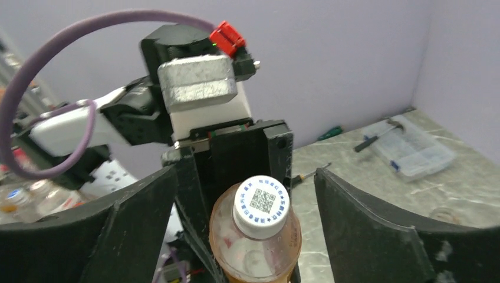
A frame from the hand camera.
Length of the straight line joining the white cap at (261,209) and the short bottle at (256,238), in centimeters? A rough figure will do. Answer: 2 centimeters
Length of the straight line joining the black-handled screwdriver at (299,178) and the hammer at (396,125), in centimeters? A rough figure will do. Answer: 32 centimeters
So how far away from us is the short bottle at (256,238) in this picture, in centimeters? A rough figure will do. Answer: 14 centimeters
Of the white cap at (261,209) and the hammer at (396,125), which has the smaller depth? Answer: The white cap
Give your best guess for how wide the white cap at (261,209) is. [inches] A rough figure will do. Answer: 1 inch
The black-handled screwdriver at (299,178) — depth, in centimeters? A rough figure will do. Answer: 72 centimeters
